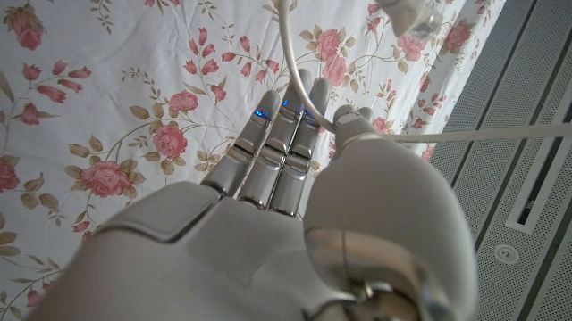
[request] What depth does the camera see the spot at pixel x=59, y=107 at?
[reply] 26.9 centimetres.
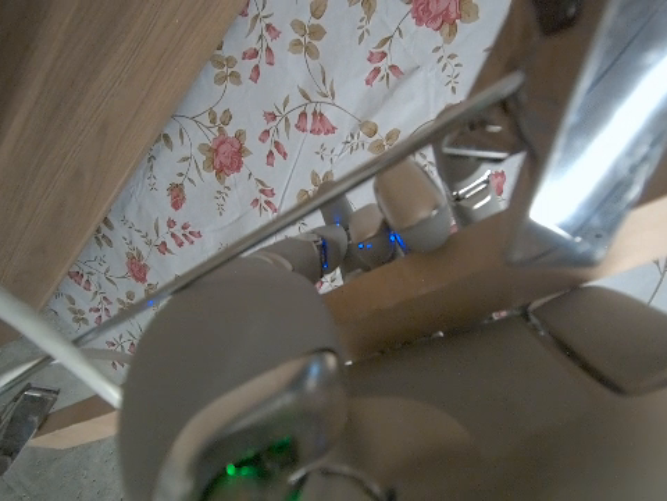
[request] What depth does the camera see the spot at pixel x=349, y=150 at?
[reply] 42.0 centimetres.
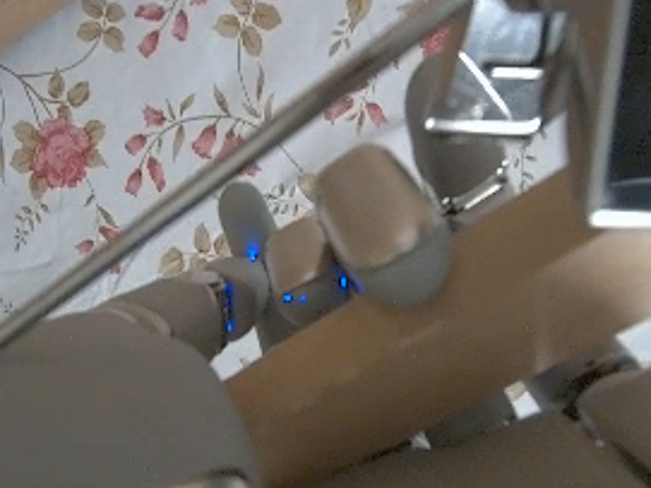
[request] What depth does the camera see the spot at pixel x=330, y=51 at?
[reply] 42.2 centimetres.
